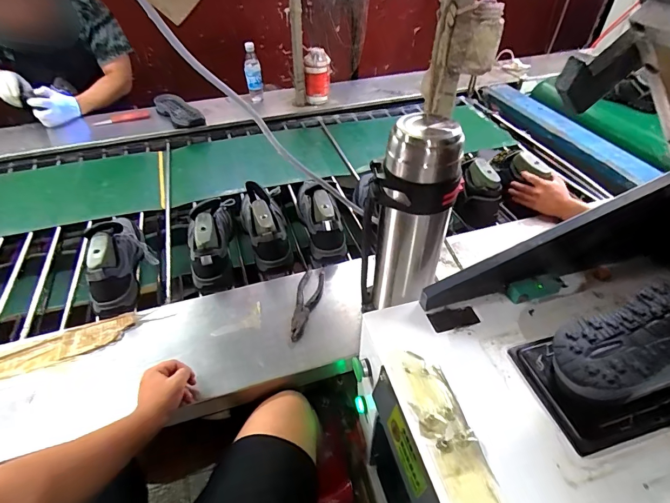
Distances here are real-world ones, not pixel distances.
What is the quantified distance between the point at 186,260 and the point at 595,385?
4.190 feet

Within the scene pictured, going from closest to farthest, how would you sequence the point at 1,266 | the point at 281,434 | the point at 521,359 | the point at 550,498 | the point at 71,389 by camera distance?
the point at 550,498 → the point at 521,359 → the point at 281,434 → the point at 71,389 → the point at 1,266

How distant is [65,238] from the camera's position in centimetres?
146.6

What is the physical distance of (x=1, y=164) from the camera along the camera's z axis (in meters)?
1.307

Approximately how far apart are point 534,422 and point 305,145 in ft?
3.885

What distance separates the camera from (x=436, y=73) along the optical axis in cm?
61.2

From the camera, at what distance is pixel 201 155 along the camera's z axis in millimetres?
1426

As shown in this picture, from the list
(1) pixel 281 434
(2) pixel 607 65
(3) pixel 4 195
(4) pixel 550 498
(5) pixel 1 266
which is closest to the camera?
(2) pixel 607 65

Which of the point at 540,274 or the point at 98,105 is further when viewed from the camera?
the point at 98,105

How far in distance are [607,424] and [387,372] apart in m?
0.273

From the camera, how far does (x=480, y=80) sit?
73.44 inches

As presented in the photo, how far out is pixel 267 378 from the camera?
70.5cm

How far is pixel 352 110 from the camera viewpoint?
1663mm

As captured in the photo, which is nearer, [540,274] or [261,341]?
[540,274]

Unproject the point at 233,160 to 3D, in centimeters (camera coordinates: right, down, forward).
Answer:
(-36.3, -32.5, 139.5)

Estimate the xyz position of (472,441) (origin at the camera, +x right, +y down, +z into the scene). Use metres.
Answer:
(0.166, 0.230, 0.473)

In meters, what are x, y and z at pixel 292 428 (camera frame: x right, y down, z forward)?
(-0.071, 0.293, 0.648)

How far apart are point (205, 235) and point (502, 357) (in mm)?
622

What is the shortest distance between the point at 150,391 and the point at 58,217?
79.0 cm

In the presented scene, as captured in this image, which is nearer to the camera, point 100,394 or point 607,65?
point 607,65

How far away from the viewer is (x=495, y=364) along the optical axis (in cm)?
55.1

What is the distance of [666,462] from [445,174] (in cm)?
42.9

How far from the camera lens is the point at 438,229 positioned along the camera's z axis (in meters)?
0.613
